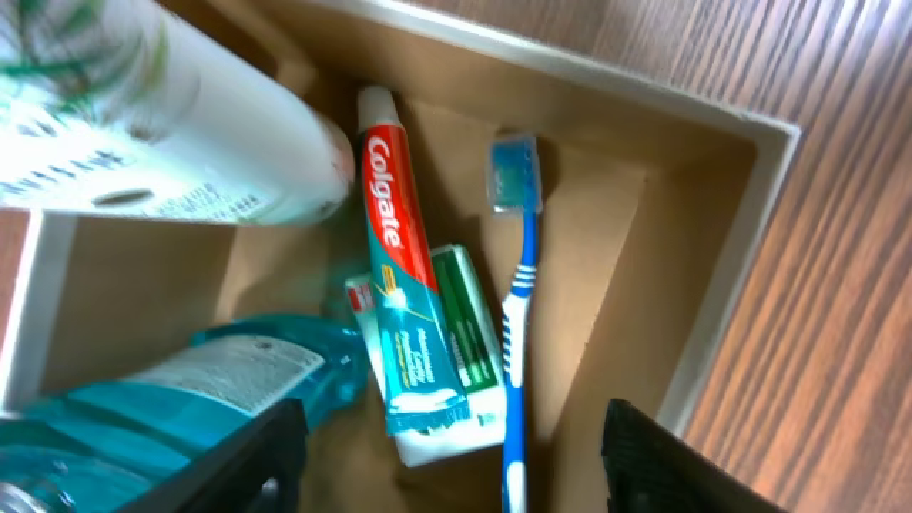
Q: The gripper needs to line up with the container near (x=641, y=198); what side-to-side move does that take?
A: Roughly 0.084 metres to the right for the container near (x=641, y=198).
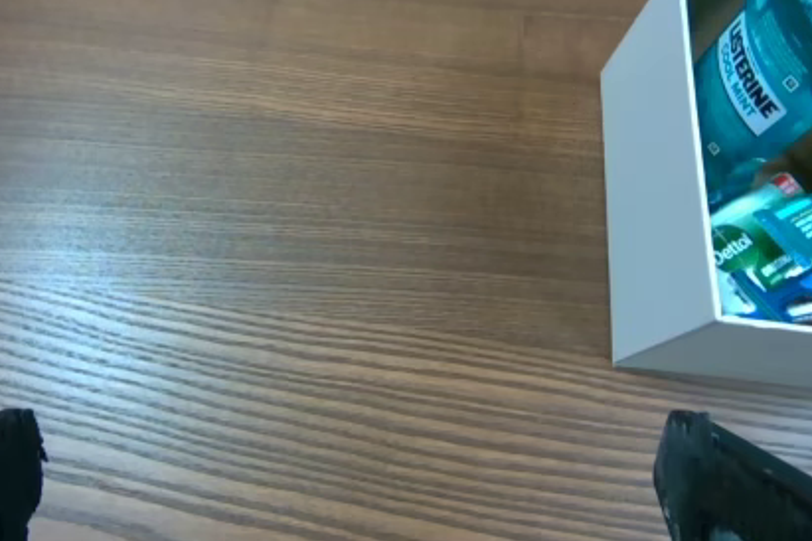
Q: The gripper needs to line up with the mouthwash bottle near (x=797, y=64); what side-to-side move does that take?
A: Roughly 0.189 metres to the right for the mouthwash bottle near (x=797, y=64).
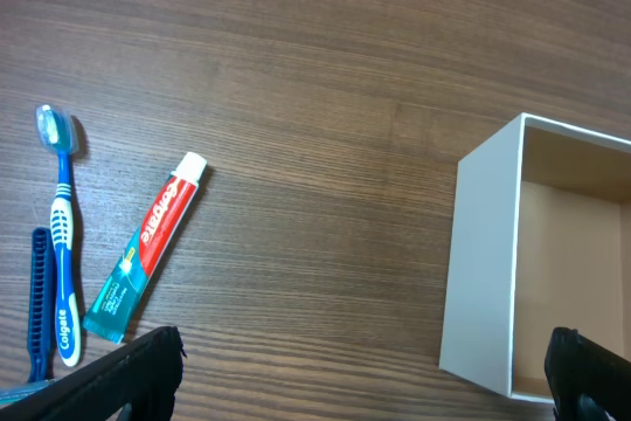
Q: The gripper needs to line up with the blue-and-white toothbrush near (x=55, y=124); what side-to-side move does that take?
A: Roughly 0.227 metres to the left for the blue-and-white toothbrush near (x=55, y=124).
